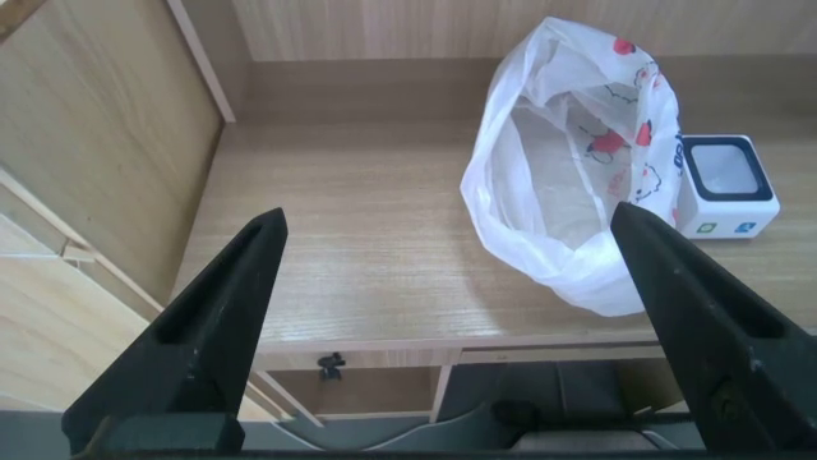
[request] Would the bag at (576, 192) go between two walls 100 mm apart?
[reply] no
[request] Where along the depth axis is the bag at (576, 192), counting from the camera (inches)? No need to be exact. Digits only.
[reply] 21
